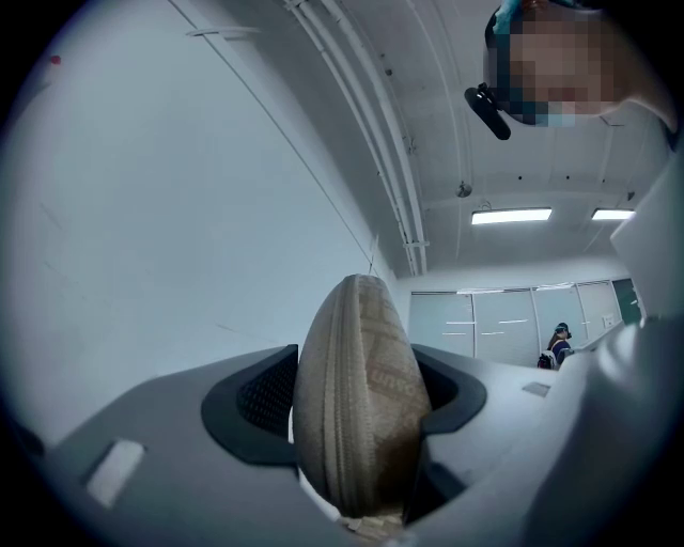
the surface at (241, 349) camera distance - 23 inches
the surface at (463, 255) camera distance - 97 inches
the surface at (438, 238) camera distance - 110 inches
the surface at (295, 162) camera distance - 34 inches
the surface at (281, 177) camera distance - 30 inches
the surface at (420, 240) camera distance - 79 inches
